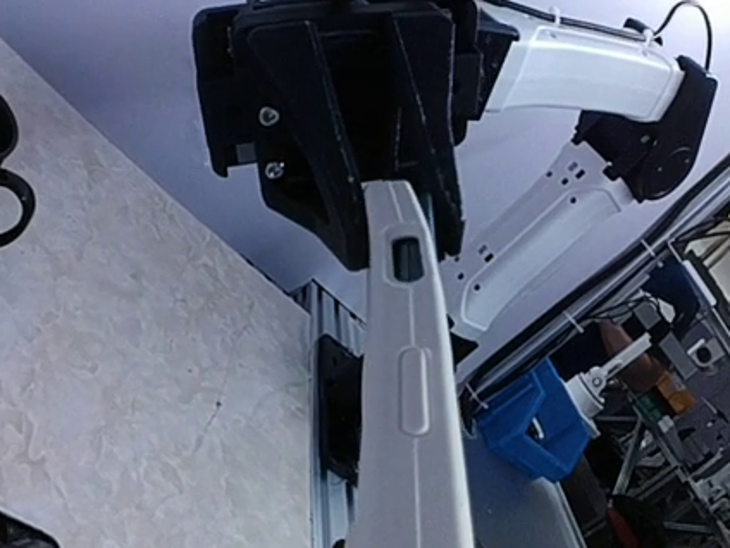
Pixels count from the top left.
By my estimate, pixel <422, 164> is 7 inches from the camera.
By my estimate, pixel <706, 517> is 117 inches from the camera.
By my estimate, pixel <314, 305> is 29 inches from the camera.
By my estimate, pixel <200, 2> is 24 inches from the camera.
By my estimate, pixel <305, 202> is 8 inches from the camera.
By my estimate, pixel <140, 211> is 22 inches from the camera.
The camera sees pixel <259, 62> at a depth of 7 inches.
